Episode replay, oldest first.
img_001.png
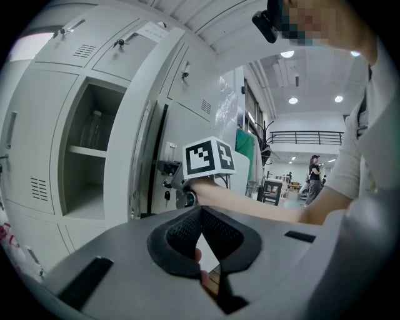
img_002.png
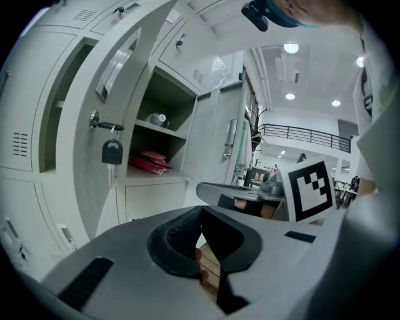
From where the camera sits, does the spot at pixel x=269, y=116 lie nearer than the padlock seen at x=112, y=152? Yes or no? no
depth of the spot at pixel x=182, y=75 about 0.333 m
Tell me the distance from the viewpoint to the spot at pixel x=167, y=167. about 0.485 m
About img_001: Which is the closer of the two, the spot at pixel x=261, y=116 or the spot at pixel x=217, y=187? the spot at pixel x=217, y=187
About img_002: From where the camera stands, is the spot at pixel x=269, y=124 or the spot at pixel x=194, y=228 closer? the spot at pixel x=194, y=228
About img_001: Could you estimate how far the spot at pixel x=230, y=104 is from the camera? about 0.788 m
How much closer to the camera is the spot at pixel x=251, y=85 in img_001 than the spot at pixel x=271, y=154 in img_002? 2.060 m
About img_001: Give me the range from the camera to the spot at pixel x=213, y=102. about 0.499 m
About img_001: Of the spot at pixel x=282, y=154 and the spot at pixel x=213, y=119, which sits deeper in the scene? the spot at pixel x=282, y=154
